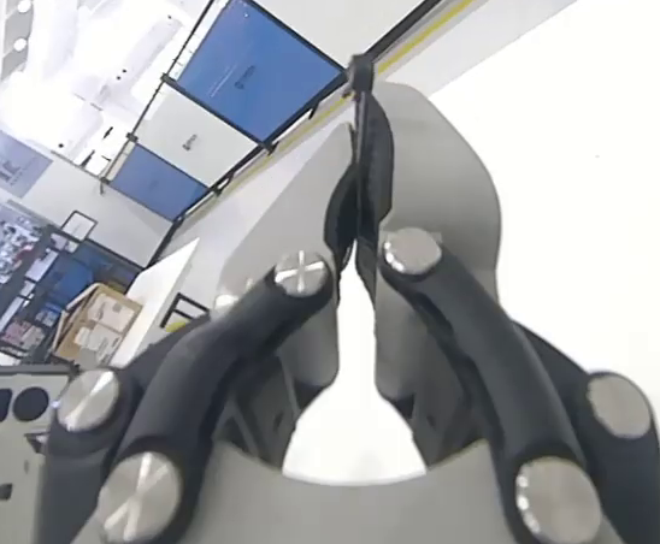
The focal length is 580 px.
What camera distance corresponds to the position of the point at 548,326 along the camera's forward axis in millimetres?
349

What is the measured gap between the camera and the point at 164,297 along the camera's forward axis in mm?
1733

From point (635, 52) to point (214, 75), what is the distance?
371.1cm

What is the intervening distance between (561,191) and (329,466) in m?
0.287

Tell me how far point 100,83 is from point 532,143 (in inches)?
307.06

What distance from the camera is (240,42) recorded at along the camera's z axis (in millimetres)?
3365

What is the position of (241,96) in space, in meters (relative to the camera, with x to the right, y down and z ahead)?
(-0.623, -1.306, 3.847)

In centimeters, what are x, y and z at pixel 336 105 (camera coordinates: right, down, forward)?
(7.3, -112.0, 344.9)

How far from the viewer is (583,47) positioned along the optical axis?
1.441 feet

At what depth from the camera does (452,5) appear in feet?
8.470

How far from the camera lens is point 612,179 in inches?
13.74

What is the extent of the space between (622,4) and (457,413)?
47.6cm

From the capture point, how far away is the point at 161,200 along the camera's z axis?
216.52 inches

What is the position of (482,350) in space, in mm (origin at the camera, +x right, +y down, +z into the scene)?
(22, 10, 80)

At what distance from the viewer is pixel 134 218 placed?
5505mm

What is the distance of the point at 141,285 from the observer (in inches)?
83.87
